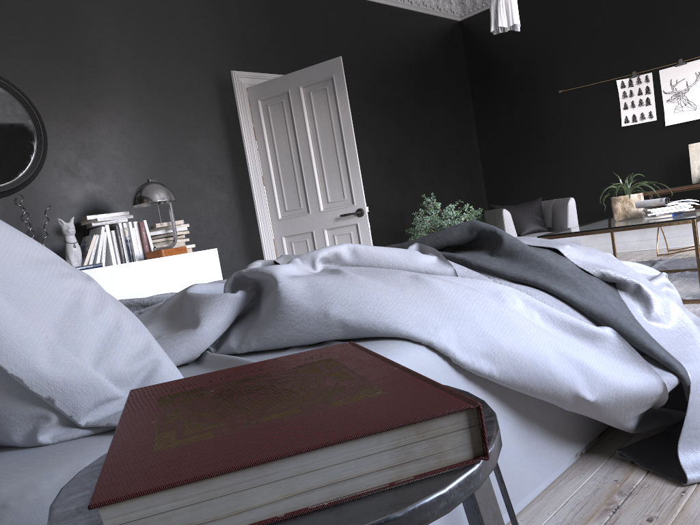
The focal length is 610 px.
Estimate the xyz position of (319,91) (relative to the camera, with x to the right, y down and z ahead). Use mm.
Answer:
(-278, -1678, 5546)

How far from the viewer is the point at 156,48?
206 inches

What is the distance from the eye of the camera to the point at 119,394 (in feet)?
3.53

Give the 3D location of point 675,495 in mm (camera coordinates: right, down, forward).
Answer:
(883, 599, 1646)

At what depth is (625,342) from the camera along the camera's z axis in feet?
5.45

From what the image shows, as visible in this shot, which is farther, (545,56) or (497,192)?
(497,192)

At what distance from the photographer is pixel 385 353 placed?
1379mm

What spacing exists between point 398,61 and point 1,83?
15.5ft

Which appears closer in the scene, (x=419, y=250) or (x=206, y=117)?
(x=419, y=250)

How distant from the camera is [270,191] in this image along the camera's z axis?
5.95m

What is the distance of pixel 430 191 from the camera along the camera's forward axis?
790 centimetres

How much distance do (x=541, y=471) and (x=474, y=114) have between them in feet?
25.2

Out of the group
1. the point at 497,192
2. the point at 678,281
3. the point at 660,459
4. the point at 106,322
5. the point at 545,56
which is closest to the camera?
the point at 106,322

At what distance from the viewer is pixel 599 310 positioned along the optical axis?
1.76 m

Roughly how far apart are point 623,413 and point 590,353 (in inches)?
8.3

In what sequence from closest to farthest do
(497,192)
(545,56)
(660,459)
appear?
(660,459), (545,56), (497,192)

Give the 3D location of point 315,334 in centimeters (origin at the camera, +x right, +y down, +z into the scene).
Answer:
(-8, 14, 146)

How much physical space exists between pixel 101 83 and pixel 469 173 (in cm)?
524

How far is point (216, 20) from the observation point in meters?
5.71

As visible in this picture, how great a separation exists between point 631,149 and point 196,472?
799cm

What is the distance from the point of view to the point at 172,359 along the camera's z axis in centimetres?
149

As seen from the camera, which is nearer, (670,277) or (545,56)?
(670,277)

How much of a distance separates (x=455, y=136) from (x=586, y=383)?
7194mm
